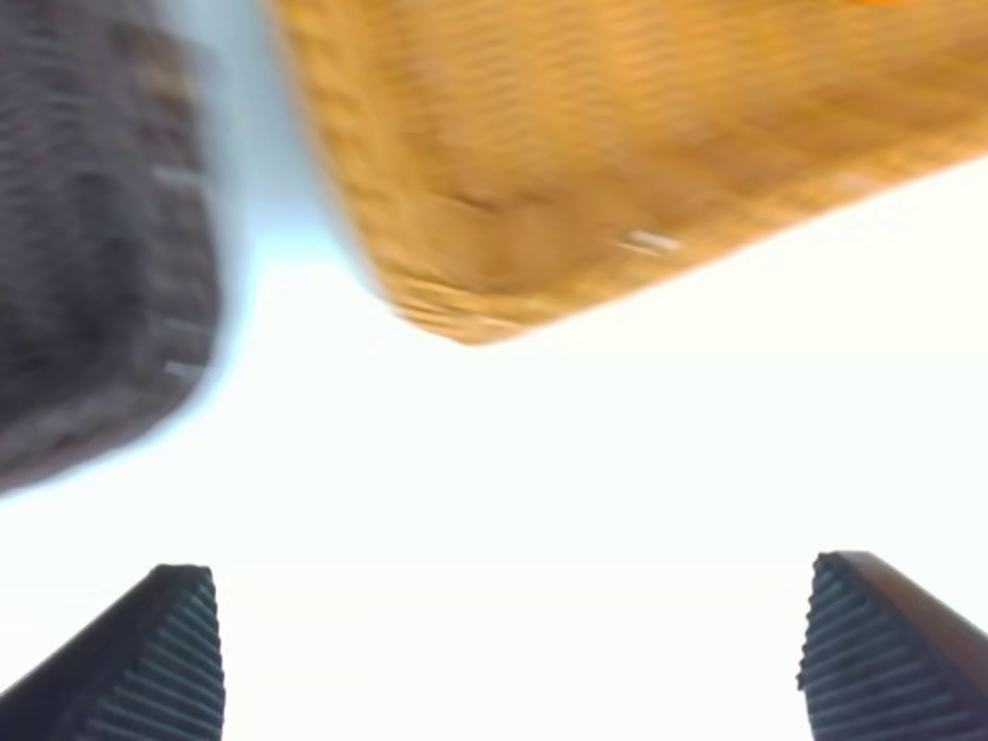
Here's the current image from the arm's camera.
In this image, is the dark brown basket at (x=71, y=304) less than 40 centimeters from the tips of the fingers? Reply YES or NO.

YES

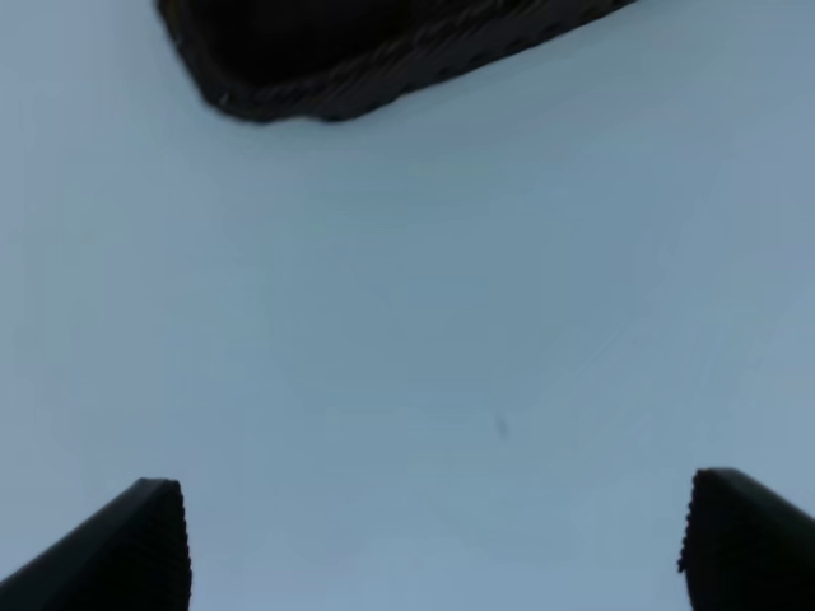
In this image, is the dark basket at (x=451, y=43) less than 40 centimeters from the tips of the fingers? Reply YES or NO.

YES

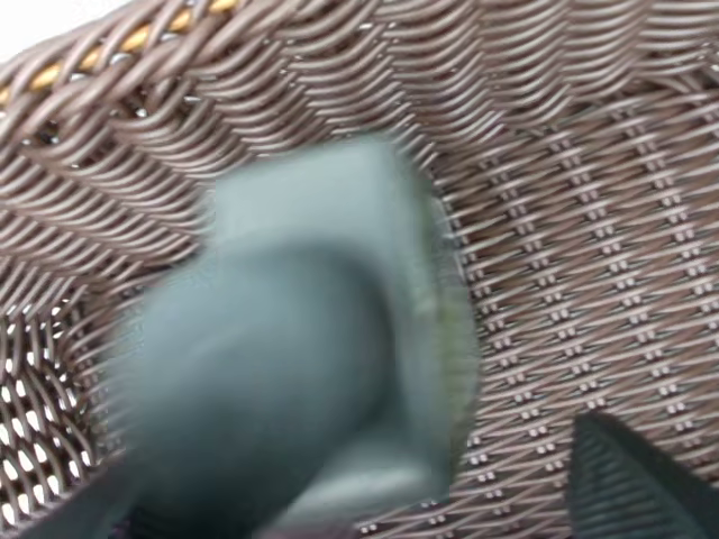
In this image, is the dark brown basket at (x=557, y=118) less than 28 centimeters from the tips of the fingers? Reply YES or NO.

YES

